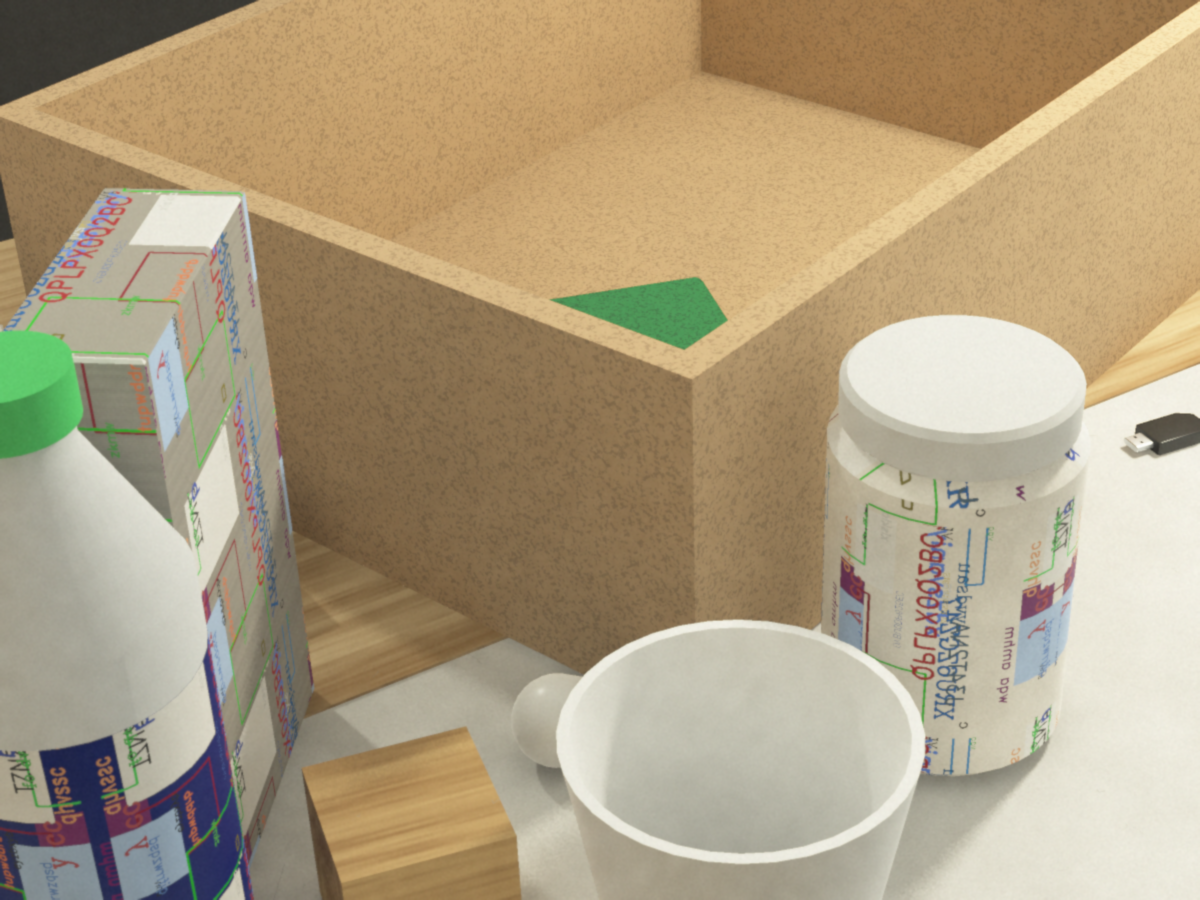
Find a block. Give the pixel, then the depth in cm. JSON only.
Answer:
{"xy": [411, 824], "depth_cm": 51.5}

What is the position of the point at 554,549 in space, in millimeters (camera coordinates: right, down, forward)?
(-13, 29, 612)

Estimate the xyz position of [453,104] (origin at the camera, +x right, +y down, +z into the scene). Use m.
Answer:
(-0.062, -0.146, 0.875)

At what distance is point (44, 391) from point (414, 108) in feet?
1.505

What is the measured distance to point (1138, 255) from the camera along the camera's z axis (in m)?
0.756

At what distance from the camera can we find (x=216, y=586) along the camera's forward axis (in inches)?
20.66

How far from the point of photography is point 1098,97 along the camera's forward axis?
0.684m

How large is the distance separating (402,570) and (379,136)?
0.245 metres

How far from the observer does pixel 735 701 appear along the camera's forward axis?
53.2cm

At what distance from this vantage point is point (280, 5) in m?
0.780

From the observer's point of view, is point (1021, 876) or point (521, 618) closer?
point (1021, 876)

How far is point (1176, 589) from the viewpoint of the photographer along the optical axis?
65.8 cm

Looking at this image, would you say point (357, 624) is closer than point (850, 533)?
No

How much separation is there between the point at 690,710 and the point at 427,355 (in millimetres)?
143

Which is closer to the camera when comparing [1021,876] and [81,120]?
[1021,876]

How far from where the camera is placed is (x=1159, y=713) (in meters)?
0.608

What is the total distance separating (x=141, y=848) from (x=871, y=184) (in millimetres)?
531

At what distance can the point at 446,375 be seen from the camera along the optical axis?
0.608 metres
